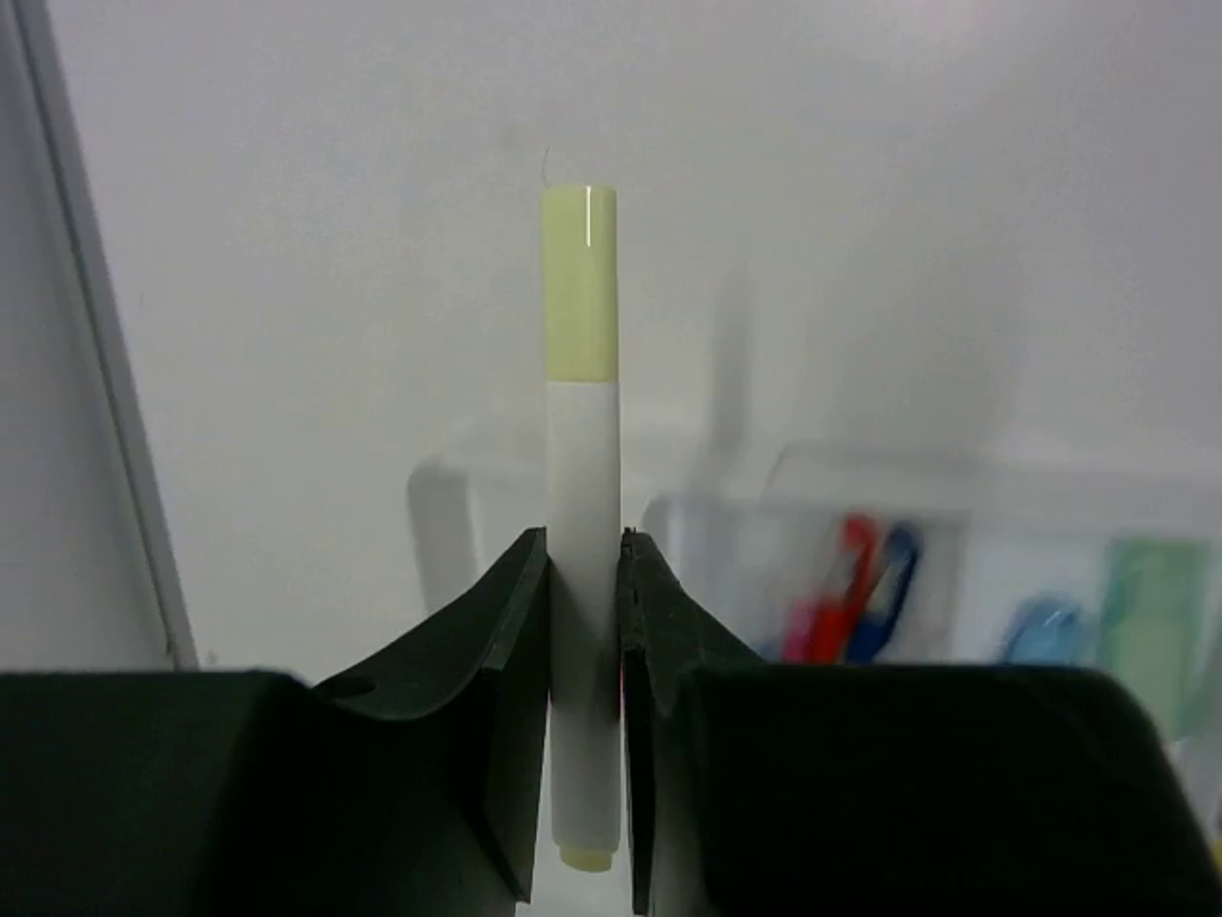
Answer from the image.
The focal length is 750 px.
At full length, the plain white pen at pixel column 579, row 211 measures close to 0.111m.
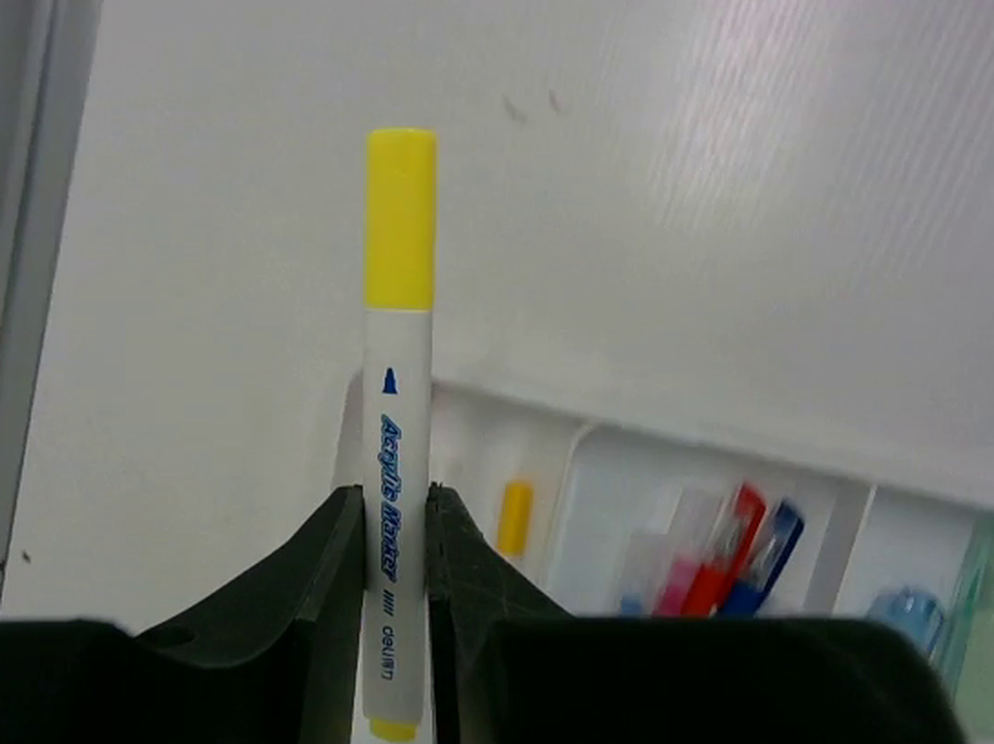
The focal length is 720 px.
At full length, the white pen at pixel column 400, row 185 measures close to 0.110m.
